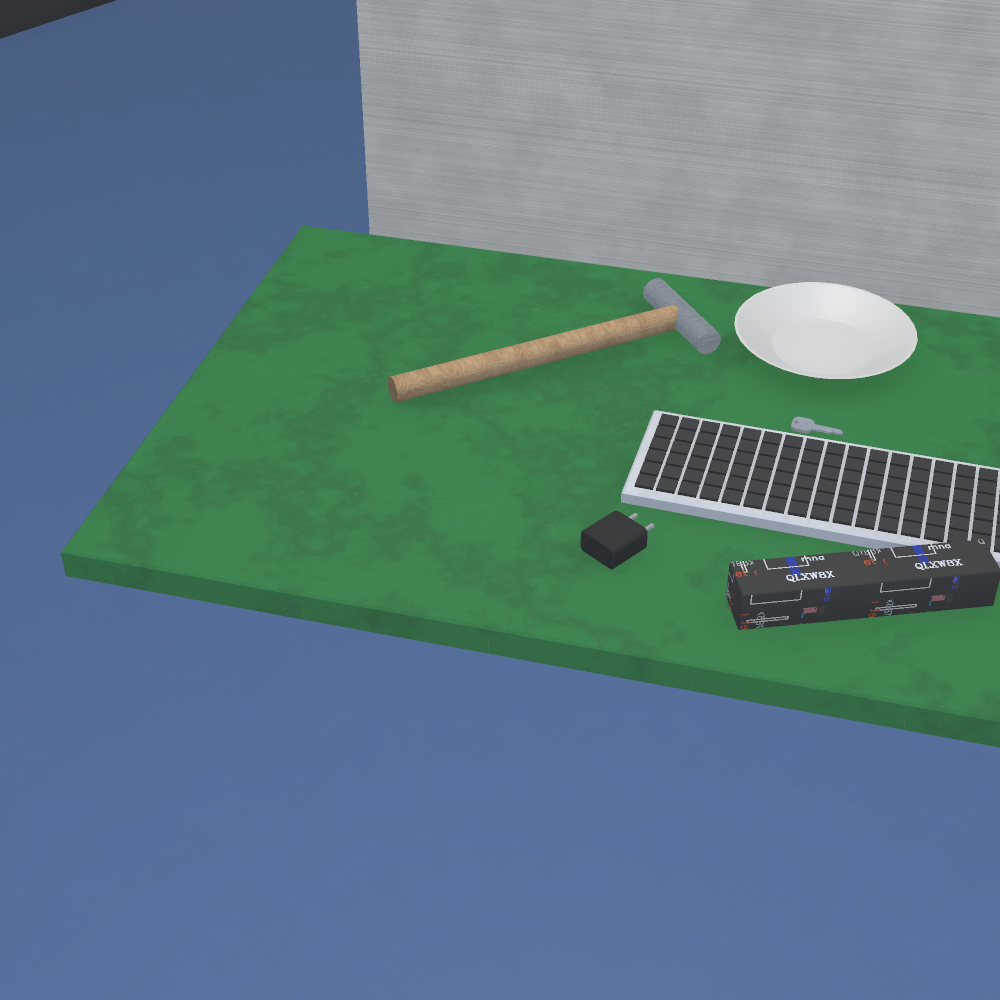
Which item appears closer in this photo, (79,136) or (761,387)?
(761,387)

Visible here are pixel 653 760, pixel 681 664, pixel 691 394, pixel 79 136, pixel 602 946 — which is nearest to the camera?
pixel 681 664

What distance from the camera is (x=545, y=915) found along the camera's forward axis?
1.955m

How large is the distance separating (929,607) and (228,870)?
41.19 inches

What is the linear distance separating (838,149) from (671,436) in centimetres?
56.7

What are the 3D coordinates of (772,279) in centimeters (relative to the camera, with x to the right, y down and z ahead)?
(33.1, -26.8, 197.9)

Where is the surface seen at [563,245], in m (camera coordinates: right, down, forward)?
(0.079, -0.317, 2.026)

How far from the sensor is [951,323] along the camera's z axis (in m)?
1.650

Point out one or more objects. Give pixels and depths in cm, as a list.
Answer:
- box [861, 584]: 127.9 cm
- plate [825, 330]: 163.2 cm

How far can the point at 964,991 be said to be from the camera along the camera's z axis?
1.871 m

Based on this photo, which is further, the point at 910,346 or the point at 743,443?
the point at 910,346

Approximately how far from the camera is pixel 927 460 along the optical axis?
1440 mm

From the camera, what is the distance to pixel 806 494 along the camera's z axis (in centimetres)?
140.2

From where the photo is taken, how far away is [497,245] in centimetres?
205.1

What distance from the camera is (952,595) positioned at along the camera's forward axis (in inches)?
51.18

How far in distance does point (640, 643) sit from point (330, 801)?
922mm

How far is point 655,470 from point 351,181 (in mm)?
2161

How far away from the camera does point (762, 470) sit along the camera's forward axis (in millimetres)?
1429
